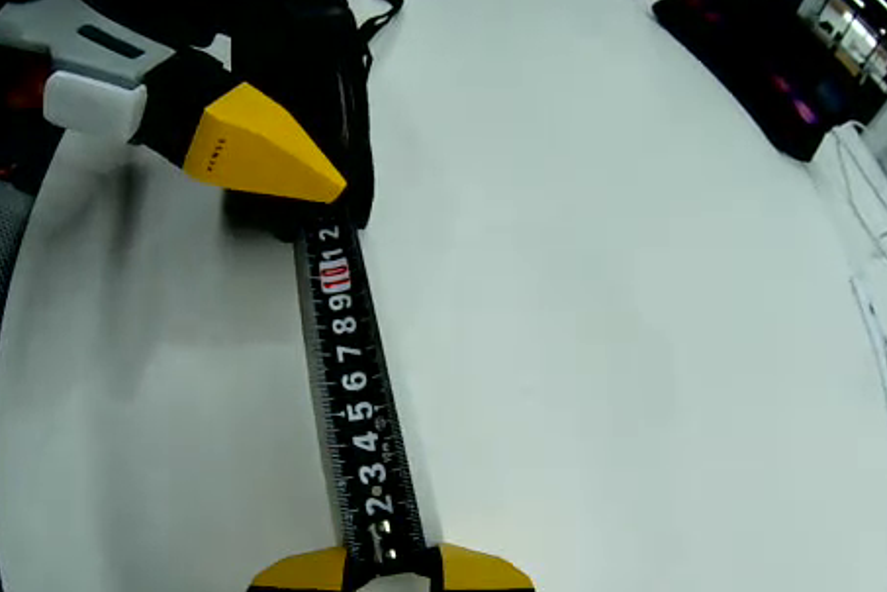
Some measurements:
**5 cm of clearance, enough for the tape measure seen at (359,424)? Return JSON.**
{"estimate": true}

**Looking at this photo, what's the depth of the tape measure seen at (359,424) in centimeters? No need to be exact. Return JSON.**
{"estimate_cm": 12}

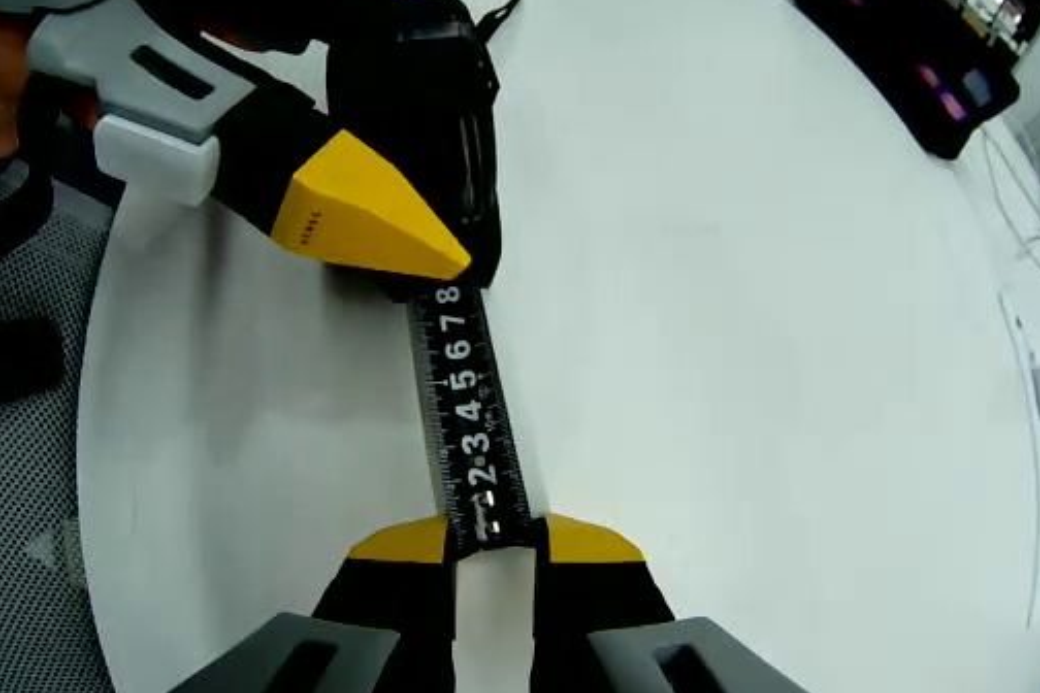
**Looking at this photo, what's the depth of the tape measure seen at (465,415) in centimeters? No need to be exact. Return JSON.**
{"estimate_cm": 12}

